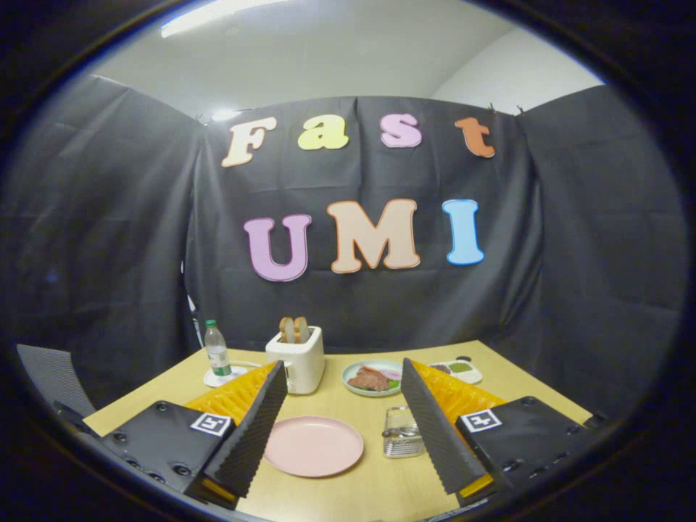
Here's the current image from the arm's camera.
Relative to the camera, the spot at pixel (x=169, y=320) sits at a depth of 0.813 m.
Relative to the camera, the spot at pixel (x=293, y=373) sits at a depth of 0.518 m.
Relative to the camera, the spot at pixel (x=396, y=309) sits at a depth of 0.915 m.
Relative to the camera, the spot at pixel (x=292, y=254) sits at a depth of 0.937 m.
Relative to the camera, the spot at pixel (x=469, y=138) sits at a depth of 0.888 m.
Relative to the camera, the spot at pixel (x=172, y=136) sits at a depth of 0.800 m.
